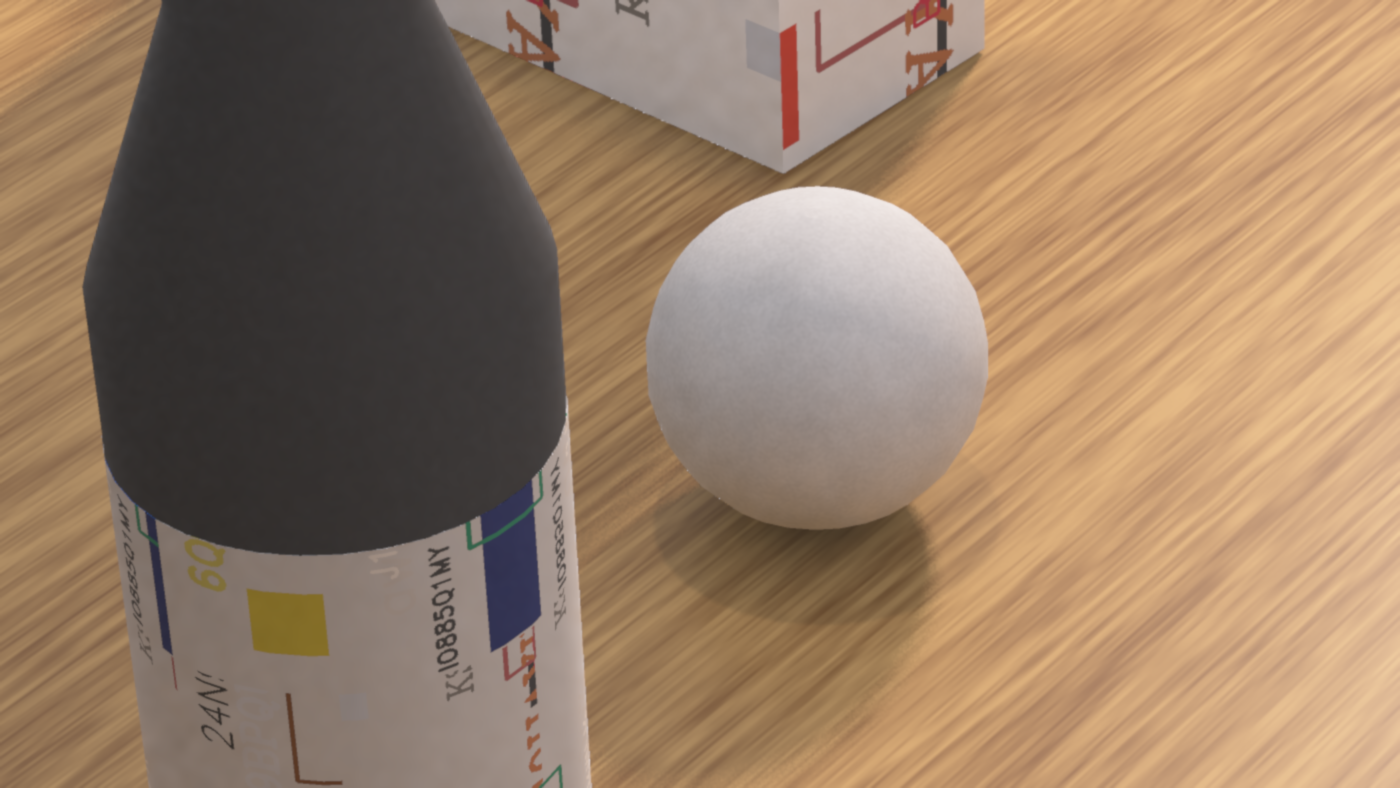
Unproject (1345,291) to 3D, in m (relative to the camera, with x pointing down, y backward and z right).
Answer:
(-0.018, -0.798, 0.116)

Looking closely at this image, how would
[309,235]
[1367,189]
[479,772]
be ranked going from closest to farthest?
[309,235] → [479,772] → [1367,189]

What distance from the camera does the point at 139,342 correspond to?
0.543 metres

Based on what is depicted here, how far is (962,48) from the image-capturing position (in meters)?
0.867

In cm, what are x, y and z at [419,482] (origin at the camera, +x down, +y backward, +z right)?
(1.1, -54.6, -3.5)

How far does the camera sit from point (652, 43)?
0.846 m

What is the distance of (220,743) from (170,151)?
0.083 m

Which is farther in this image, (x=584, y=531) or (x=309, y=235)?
(x=584, y=531)

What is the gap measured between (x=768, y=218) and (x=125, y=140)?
0.631 ft

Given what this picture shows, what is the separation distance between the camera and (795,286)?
0.710 m

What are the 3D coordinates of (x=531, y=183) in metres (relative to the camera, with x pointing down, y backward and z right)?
(-0.040, -0.838, -0.032)

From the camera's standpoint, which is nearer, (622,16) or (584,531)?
(584,531)

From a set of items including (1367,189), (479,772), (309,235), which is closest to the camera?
(309,235)

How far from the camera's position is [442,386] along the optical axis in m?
0.541

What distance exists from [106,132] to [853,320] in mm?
209

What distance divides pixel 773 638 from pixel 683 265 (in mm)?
63

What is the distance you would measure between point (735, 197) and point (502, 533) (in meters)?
0.280

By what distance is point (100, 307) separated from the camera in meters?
0.549

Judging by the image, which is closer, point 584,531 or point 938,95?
point 584,531

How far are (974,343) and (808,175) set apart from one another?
0.397 ft

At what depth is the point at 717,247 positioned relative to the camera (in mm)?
721

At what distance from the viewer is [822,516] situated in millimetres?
724

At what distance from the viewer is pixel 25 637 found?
72.7 centimetres
